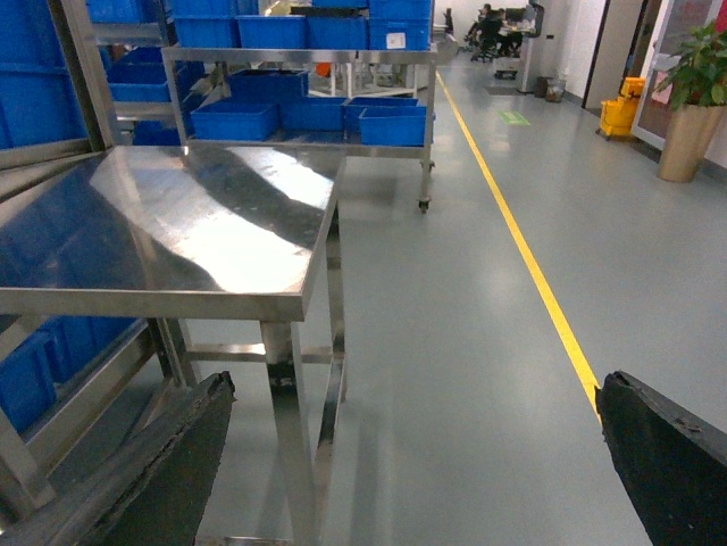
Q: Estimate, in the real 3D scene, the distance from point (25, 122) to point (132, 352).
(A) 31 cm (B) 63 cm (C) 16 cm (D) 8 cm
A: B
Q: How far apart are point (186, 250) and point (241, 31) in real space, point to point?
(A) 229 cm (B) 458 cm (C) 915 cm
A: A
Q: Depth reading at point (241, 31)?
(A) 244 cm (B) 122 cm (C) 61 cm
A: A
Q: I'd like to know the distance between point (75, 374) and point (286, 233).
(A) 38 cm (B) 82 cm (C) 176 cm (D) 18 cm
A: B
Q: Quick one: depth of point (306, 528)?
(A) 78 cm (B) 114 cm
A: A
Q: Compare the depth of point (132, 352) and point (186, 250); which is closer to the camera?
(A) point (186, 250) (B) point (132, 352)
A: A
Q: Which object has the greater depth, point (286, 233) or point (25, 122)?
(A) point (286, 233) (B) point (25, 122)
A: B
